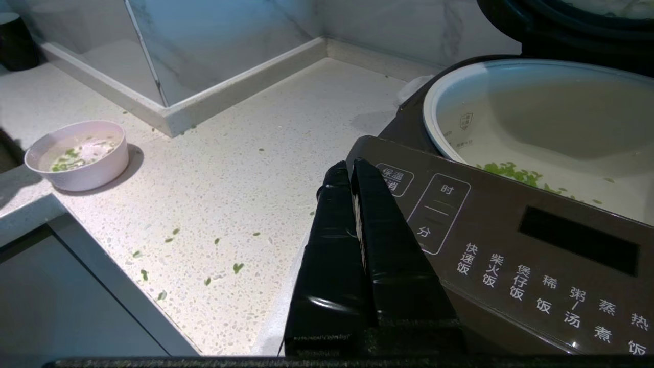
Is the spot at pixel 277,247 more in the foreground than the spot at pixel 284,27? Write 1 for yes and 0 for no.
1
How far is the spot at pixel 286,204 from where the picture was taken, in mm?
440
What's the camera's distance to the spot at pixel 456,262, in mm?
143
